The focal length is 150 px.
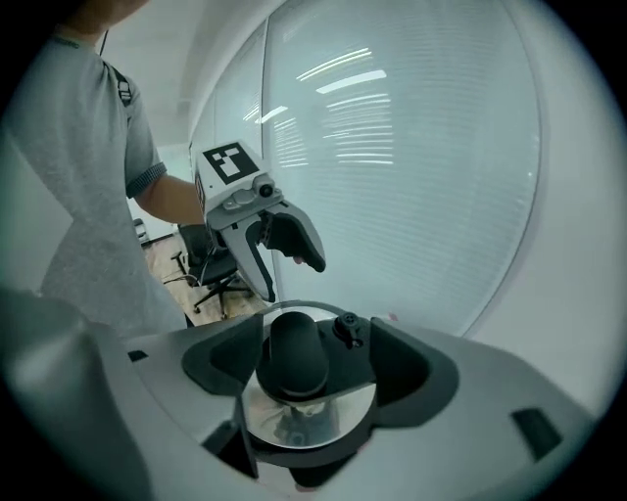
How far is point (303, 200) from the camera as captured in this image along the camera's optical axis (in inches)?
24.73

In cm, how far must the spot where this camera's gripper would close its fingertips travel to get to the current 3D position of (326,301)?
68.1

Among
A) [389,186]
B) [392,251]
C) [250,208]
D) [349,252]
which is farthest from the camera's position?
[349,252]

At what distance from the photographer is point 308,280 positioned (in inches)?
31.27

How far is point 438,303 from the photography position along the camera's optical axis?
0.38m

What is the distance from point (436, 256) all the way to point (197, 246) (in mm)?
2086

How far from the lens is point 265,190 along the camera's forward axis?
17.3cm

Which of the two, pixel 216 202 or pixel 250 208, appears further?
pixel 250 208

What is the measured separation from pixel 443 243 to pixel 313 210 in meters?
0.47

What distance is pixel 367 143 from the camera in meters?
0.37

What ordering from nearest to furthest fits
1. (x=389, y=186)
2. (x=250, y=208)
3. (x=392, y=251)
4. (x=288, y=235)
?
(x=250, y=208) < (x=288, y=235) < (x=389, y=186) < (x=392, y=251)

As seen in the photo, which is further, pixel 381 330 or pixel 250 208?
pixel 250 208

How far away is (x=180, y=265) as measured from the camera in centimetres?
118.2

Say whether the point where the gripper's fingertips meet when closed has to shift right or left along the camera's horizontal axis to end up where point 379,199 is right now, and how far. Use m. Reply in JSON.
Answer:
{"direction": "right", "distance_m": 0.205}

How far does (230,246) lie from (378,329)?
14.9 centimetres

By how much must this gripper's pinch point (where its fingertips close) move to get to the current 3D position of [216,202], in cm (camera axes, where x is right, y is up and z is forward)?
(-10.4, 10.6, 3.9)

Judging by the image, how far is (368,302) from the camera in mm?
568

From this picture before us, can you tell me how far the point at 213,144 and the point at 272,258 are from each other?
149.4 centimetres

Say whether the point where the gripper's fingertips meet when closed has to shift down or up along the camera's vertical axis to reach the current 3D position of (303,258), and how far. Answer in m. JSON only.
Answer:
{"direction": "up", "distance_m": 0.039}

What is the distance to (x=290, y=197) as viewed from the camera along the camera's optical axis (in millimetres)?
677

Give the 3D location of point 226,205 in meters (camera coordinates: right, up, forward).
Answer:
(-0.101, 0.049, 0.153)

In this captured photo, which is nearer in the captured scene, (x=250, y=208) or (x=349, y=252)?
(x=250, y=208)

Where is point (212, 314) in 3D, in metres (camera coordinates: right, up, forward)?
(-1.102, -0.713, 1.336)

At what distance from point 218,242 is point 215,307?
1732 millimetres

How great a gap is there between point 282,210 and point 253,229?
4.8 cm

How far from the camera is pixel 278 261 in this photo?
3.098 ft

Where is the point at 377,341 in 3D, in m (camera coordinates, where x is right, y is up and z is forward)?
(0.037, -0.054, 0.073)
